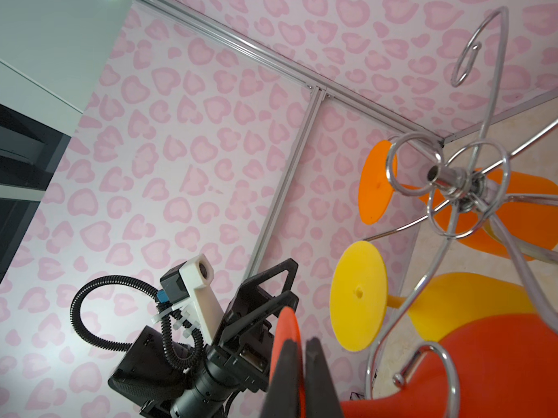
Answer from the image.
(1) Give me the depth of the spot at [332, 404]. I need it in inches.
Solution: 2.6
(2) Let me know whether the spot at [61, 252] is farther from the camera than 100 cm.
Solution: Nope
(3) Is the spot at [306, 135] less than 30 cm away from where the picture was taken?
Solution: Nope
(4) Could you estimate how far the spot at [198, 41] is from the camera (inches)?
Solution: 30.1
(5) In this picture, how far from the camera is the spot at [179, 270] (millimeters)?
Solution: 305
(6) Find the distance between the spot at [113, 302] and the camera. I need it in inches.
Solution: 28.6
